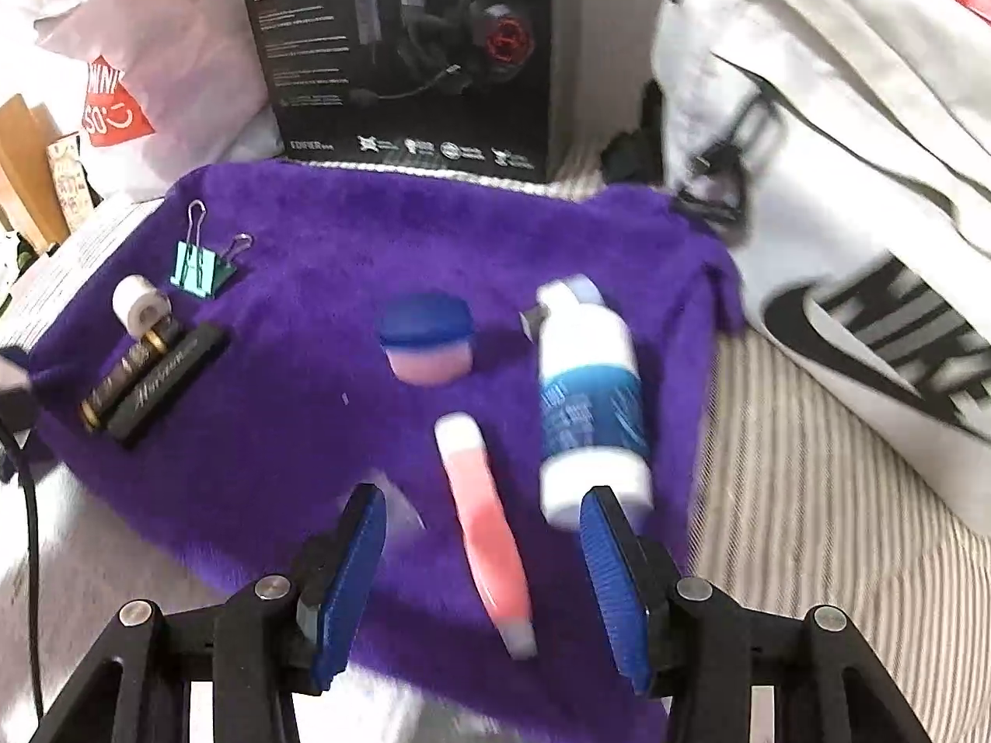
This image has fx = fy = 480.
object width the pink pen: 1.6 cm
